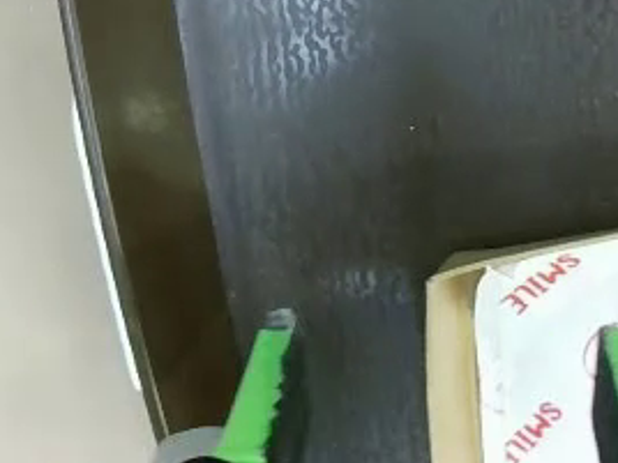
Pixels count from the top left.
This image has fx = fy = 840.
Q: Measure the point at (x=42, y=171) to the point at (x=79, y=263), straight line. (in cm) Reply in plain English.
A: roughly 5.2 centimetres
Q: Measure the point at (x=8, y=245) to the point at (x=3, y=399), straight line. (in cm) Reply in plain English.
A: roughly 9.5 centimetres
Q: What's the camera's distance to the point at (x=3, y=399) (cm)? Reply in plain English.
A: 45.6 centimetres from the camera.
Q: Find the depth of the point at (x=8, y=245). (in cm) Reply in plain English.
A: Estimated at 42.8 centimetres.
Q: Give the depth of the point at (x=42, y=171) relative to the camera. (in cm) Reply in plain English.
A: Looks like 41.5 centimetres.
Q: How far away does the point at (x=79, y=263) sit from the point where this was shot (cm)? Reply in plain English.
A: Close to 43.0 centimetres.
